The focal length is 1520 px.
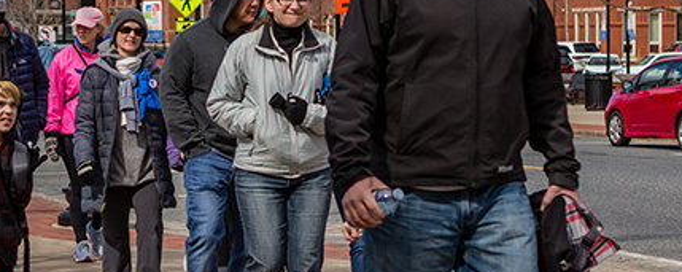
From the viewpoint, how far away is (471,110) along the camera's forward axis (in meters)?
4.24

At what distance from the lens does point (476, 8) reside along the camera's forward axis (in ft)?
14.0

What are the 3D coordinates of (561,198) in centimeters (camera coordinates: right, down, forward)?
(63, 18, 443)

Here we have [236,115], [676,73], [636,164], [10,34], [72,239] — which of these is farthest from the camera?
[676,73]

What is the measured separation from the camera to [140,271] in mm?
8493

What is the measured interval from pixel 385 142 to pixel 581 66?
6288 cm

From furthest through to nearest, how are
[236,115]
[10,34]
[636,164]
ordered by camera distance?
[636,164]
[10,34]
[236,115]

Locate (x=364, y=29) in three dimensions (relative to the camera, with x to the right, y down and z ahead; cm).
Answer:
(7, -30, 433)

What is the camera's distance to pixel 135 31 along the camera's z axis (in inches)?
361

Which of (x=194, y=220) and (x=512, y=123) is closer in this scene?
(x=512, y=123)

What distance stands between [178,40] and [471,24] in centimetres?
357

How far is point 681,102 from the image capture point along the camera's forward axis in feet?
85.9

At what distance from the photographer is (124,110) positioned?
8.89 m

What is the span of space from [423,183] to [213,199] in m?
3.28

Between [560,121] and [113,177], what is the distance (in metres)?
4.82

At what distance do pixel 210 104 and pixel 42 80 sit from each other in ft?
14.1

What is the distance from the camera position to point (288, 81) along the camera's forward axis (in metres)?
6.60

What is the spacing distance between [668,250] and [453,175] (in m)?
8.67

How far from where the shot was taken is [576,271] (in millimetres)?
4590

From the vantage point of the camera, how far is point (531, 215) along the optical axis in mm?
4387

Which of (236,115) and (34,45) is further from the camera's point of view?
(34,45)

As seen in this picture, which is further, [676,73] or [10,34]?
[676,73]

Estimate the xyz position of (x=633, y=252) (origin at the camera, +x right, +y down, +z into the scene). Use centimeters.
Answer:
(235, 94, 1250)
